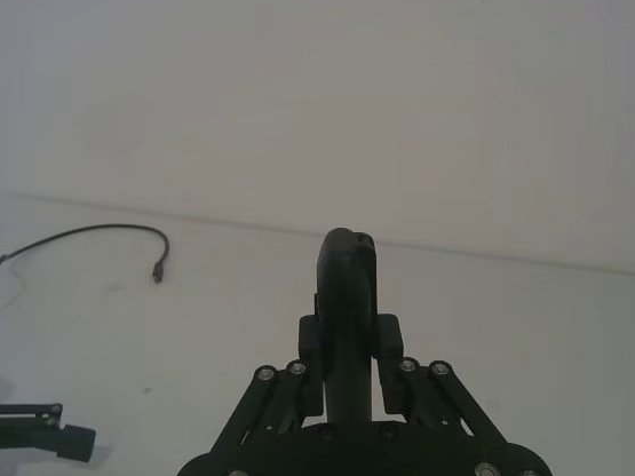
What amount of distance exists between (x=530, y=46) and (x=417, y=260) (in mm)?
259

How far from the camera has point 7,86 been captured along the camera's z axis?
64.3 cm

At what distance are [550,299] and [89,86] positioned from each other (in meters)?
0.63

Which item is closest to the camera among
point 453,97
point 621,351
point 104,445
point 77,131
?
point 104,445

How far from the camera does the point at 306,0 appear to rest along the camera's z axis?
1.613ft

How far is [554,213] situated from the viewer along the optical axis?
0.53 metres

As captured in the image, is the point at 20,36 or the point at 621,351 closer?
the point at 621,351

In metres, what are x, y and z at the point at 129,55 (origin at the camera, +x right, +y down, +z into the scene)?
(-0.237, -0.232, 0.575)

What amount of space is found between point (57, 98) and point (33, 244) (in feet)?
0.71

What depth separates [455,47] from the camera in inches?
18.66

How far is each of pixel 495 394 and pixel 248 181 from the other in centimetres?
40.7

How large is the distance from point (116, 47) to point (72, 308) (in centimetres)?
33.4

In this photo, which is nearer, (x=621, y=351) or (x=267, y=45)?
(x=621, y=351)

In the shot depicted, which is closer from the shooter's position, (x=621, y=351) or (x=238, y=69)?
(x=621, y=351)

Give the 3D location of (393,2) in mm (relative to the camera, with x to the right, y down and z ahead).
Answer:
(80, -248, 471)

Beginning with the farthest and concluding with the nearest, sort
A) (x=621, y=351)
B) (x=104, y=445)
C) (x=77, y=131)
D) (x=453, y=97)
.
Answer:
(x=77, y=131) > (x=453, y=97) > (x=621, y=351) > (x=104, y=445)

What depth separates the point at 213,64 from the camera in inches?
21.74

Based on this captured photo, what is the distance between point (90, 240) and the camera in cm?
57.1

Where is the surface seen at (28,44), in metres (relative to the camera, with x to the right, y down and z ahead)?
(-0.383, -0.257, 0.603)

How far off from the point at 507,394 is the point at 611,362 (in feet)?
0.37

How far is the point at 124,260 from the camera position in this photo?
53.5 cm

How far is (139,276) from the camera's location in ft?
1.67

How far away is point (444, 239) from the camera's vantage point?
58.2cm
